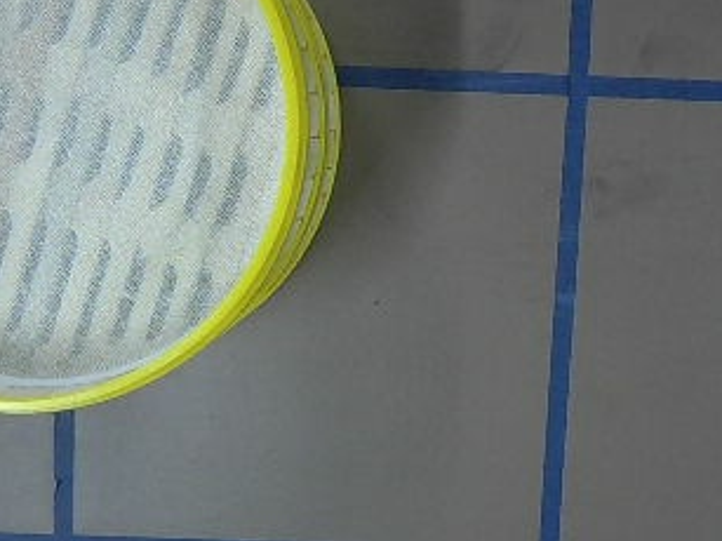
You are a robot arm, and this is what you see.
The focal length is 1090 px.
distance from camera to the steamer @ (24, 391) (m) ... 0.440
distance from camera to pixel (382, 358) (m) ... 0.539
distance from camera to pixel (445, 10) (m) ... 0.510
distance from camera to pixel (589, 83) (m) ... 0.509
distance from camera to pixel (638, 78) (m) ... 0.507
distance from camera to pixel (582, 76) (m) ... 0.509
